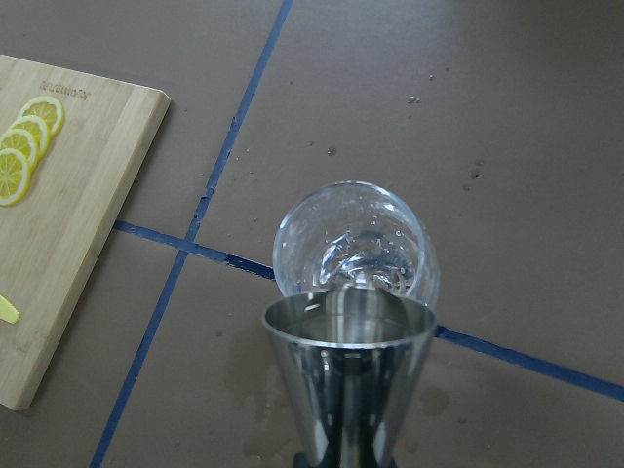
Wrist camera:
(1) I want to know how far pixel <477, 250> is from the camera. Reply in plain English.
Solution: Somewhere near 36.6 cm.
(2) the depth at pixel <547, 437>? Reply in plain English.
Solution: I'd estimate 32.1 cm.
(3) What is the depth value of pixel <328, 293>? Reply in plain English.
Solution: Estimated at 19.8 cm.
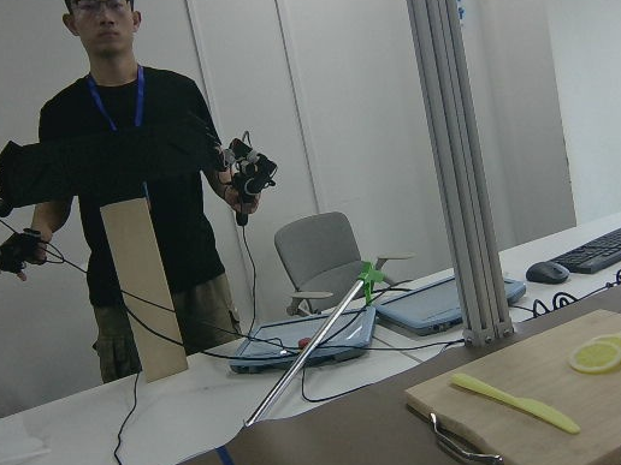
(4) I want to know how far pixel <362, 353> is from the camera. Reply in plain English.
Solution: Somewhere near 111.5 cm.
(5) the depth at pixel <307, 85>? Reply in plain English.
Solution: I'd estimate 270.5 cm.
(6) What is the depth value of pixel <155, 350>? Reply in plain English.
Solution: Estimated at 123.0 cm.
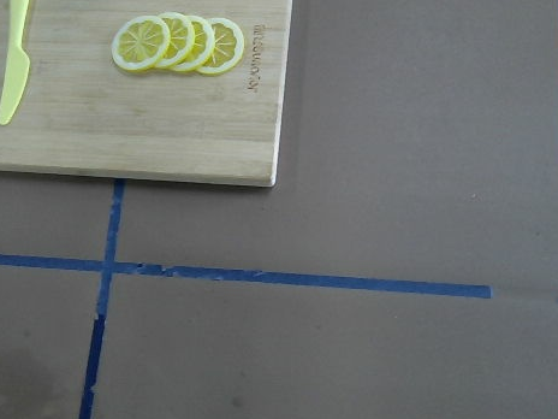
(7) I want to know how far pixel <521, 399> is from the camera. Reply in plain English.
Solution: Somewhere near 43.2 cm.
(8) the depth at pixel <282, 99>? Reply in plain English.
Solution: I'd estimate 51.2 cm.
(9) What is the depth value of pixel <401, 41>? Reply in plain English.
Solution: Estimated at 53.7 cm.
